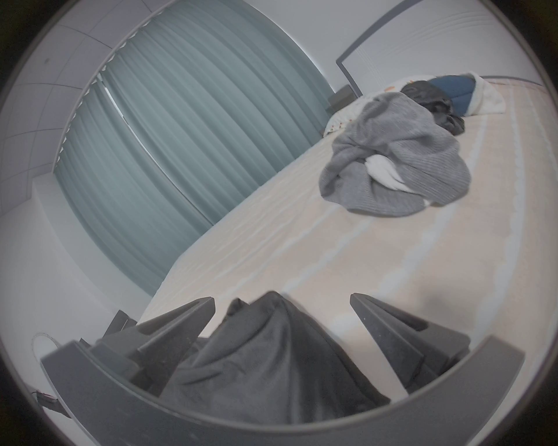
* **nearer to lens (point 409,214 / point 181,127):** point 409,214
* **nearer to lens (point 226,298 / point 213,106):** point 226,298
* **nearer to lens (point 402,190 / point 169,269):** point 402,190
